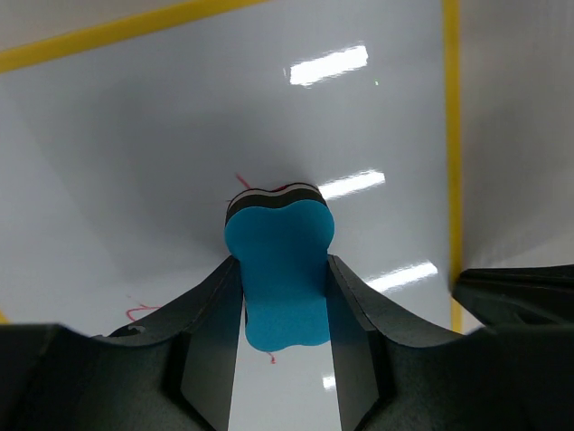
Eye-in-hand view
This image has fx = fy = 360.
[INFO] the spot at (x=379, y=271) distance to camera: 16.9 cm.
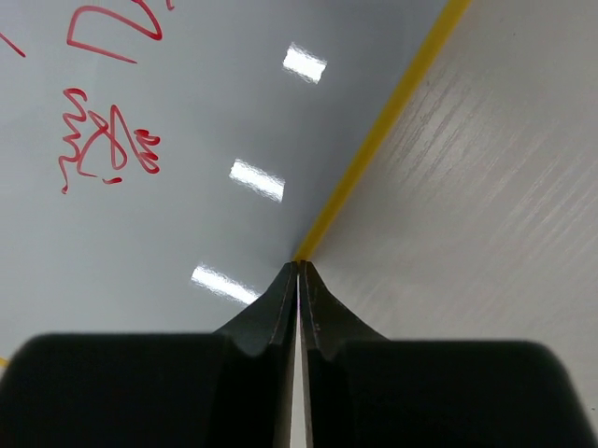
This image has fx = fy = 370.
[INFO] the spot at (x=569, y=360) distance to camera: 16.1 cm.
